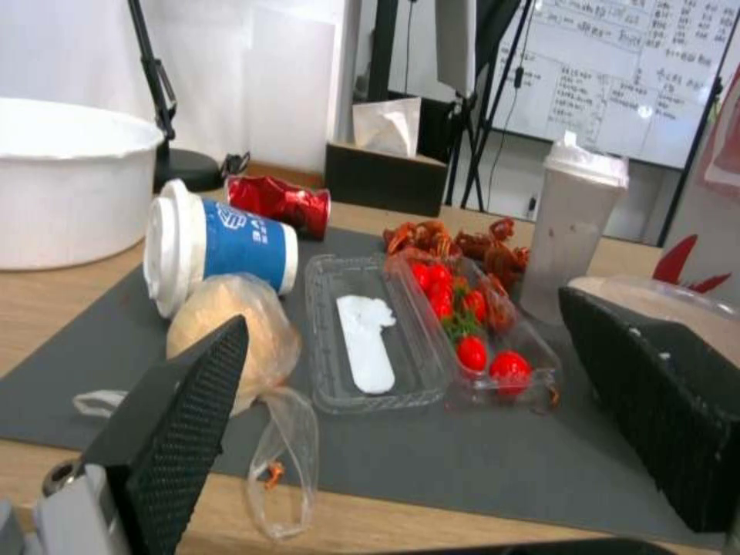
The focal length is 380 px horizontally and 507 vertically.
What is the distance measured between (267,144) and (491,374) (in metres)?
0.587

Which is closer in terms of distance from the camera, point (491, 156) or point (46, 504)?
point (46, 504)

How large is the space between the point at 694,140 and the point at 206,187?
3.163 meters

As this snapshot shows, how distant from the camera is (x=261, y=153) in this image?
0.750 m

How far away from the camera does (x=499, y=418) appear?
301 mm

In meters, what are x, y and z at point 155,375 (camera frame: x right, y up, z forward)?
(-0.049, -0.017, 0.086)

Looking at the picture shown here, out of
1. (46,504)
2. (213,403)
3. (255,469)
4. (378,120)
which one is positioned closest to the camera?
(46,504)

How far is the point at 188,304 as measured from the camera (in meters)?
0.265

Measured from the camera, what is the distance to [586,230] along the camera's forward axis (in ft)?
1.329

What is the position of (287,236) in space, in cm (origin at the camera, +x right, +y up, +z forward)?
(-8.0, 3.2, 37.4)

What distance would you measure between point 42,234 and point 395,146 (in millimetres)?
534

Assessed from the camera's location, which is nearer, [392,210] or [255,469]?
[255,469]

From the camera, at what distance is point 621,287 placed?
0.363m

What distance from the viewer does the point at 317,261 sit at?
0.439 meters

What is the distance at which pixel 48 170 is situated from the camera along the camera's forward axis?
0.327m

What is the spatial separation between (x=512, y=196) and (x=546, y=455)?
2.761m

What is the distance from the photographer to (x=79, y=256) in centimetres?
37.6

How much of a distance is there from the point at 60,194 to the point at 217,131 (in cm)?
47.0

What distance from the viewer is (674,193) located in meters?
2.738

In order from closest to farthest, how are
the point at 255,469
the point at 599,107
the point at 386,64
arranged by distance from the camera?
the point at 255,469 < the point at 386,64 < the point at 599,107

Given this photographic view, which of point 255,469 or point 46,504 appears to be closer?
point 46,504

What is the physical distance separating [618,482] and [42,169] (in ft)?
1.646

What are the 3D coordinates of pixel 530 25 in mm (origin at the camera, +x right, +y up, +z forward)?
(984, 1154, 2254)
